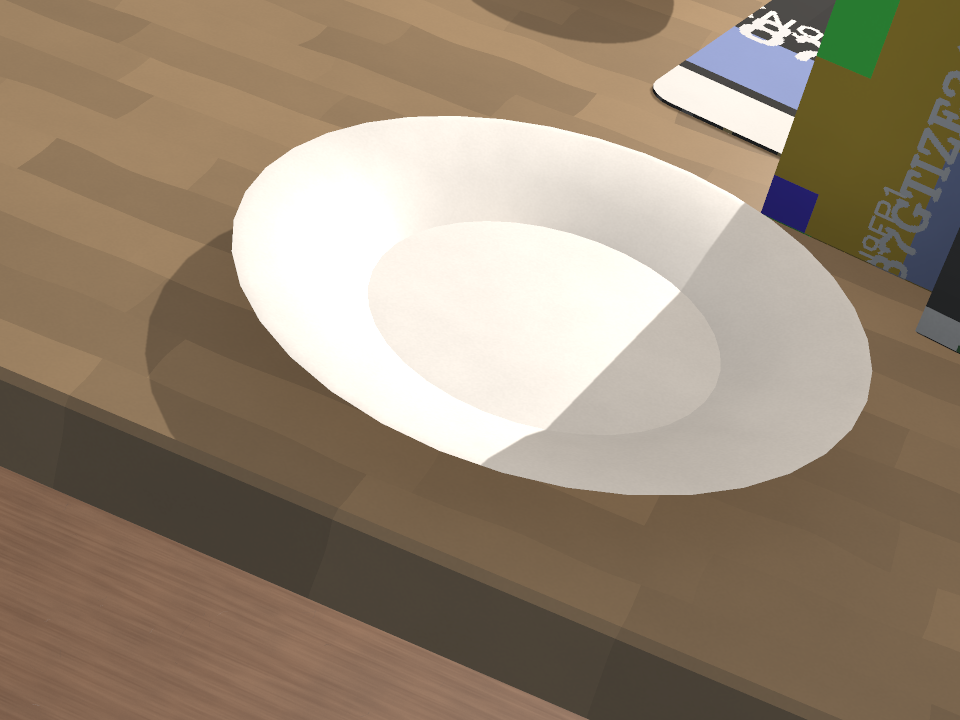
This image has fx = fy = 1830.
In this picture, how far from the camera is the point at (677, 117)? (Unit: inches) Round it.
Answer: approx. 23 in
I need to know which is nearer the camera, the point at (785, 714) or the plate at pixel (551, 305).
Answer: the point at (785, 714)
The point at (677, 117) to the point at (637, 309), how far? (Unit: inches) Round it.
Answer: approx. 5 in
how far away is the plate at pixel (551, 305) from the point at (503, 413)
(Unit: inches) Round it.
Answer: approx. 2 in
